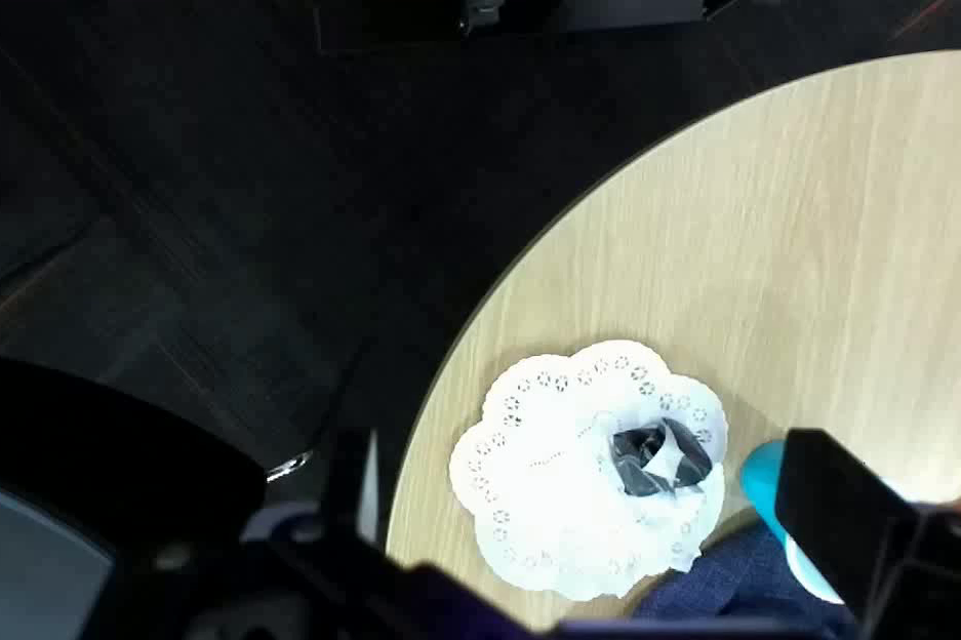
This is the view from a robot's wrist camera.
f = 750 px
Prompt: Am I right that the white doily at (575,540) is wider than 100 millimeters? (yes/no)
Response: yes

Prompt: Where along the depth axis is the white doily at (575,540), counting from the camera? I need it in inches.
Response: 25.2

